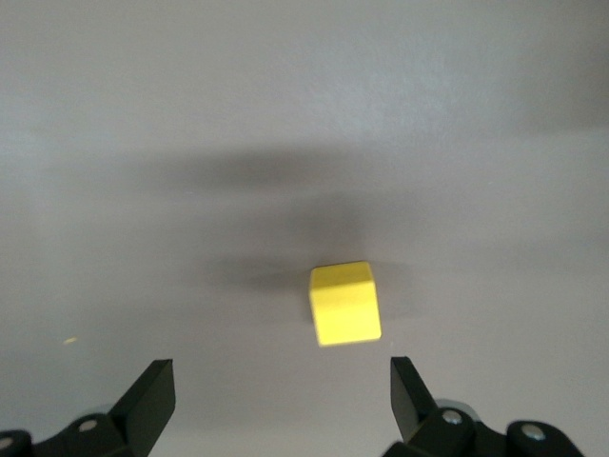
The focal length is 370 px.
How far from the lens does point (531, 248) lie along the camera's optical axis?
30.4cm

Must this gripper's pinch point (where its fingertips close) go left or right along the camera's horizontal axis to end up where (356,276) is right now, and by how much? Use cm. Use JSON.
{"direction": "right", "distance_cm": 4.9}

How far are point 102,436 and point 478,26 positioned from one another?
32.1 centimetres

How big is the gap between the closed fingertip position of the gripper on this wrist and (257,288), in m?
0.168

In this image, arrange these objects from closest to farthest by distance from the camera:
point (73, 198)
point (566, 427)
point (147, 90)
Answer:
point (147, 90), point (73, 198), point (566, 427)

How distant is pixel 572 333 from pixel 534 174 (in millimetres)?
148

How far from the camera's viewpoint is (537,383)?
33.4 centimetres

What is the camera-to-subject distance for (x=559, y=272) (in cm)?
30.7

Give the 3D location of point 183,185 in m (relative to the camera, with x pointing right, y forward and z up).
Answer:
(-0.104, 0.310, 0.038)

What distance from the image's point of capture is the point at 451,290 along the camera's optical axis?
31.8 centimetres

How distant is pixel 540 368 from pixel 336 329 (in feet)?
0.668

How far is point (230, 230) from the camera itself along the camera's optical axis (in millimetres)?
317

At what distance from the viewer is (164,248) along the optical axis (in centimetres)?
32.5

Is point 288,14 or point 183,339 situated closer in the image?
point 288,14

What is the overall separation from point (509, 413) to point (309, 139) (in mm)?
313

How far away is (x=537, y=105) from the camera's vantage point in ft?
0.909

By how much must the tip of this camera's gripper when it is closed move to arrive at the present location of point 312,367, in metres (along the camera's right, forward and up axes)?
(0.016, 0.180, -0.069)

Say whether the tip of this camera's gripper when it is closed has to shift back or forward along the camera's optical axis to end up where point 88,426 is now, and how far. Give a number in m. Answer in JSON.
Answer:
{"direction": "back", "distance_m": 0.062}

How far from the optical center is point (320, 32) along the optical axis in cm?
27.5

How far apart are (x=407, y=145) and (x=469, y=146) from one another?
0.048 meters

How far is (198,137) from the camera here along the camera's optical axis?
0.299 meters

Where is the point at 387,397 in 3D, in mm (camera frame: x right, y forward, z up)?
(77, 347, -159)

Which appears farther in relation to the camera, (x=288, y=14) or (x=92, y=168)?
(x=92, y=168)

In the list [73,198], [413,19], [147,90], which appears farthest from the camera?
[73,198]

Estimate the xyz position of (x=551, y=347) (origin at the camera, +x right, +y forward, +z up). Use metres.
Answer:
(0.217, 0.324, -0.104)

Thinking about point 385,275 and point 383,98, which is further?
point 385,275

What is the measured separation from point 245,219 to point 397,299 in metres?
0.149
